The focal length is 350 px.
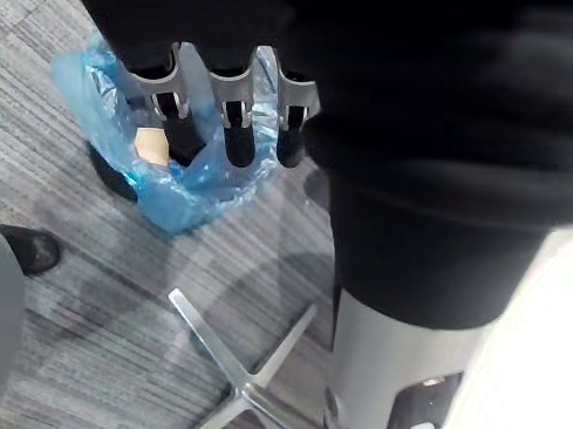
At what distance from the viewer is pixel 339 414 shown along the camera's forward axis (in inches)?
3.31

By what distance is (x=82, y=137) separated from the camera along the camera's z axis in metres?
0.604

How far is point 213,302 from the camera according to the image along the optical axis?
0.693m

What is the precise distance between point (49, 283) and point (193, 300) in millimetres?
227

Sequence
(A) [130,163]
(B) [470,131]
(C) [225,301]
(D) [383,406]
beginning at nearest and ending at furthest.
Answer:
1. (B) [470,131]
2. (D) [383,406]
3. (A) [130,163]
4. (C) [225,301]

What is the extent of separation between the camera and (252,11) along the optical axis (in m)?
0.068

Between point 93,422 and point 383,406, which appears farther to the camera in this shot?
point 93,422

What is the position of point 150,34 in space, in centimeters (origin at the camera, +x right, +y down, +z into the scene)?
(-3.1, -4.1, 8.3)

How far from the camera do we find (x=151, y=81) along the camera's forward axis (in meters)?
0.130

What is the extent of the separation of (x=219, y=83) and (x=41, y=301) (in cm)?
58.7

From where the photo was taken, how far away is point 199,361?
68.1cm

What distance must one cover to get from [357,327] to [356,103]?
42mm

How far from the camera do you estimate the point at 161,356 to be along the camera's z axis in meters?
0.653

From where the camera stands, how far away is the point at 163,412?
25.71 inches

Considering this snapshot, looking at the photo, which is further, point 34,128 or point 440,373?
point 34,128

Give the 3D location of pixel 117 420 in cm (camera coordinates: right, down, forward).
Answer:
(-28.8, 35.2, 62.5)

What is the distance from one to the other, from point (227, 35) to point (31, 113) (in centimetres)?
64.2

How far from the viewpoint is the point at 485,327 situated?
0.196 ft

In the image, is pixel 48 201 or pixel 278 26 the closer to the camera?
pixel 278 26

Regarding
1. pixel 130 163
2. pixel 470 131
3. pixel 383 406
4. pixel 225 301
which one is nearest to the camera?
pixel 470 131

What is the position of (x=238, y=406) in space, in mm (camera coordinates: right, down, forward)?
(-93, 372, 697)

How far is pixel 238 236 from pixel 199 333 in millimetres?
196

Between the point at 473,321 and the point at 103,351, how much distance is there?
0.686 meters
